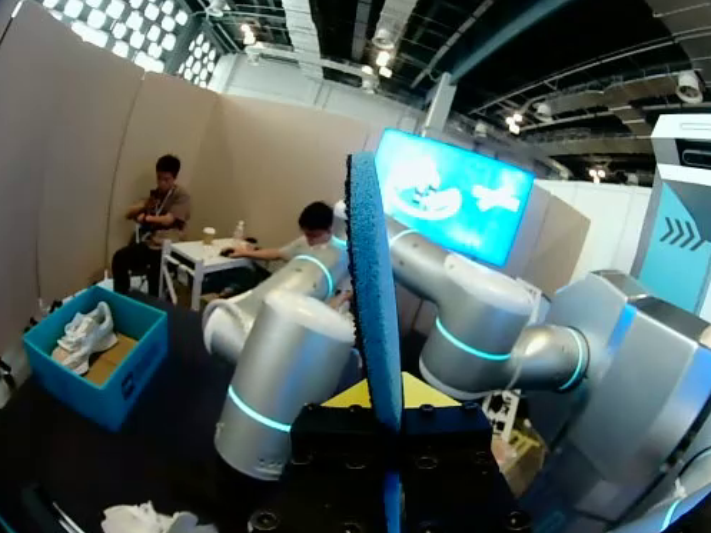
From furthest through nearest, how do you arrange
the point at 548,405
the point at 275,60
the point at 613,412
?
the point at 275,60
the point at 548,405
the point at 613,412

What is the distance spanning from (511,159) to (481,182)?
646.1 centimetres

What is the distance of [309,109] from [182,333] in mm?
1972

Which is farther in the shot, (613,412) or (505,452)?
(505,452)

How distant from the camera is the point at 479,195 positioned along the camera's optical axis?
5.751 ft

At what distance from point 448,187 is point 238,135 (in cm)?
179.6

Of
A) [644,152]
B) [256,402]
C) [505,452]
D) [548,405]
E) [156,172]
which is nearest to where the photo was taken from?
[256,402]

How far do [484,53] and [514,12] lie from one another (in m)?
1.07

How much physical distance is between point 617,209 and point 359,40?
5391mm

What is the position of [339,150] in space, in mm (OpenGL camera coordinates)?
(-137, 887, -2213)

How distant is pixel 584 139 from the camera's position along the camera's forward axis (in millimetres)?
4723

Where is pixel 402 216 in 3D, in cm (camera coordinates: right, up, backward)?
(31.0, 33.2, -197.4)

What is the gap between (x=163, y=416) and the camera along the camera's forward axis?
559mm

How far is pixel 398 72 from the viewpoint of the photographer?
19.854 ft

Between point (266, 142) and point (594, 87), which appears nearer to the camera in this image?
point (266, 142)

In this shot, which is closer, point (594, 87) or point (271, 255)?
point (271, 255)

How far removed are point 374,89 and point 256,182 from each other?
542.1 centimetres

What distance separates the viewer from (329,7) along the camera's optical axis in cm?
385.2

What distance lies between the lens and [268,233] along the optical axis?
238.5 cm

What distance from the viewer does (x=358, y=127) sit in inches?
85.22

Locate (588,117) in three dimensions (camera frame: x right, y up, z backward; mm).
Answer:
(4511, 2976, -4112)

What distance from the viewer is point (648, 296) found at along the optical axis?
339 millimetres

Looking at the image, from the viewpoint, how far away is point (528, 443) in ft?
5.84
